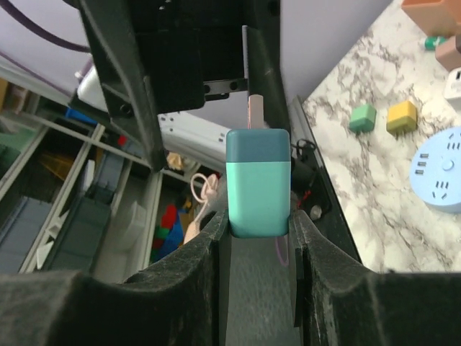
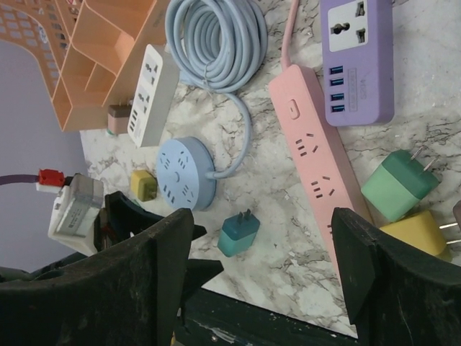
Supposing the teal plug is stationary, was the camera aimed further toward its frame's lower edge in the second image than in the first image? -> no
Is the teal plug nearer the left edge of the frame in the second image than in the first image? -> yes
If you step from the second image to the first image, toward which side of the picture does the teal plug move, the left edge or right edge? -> right edge
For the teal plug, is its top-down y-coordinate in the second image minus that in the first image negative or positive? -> positive
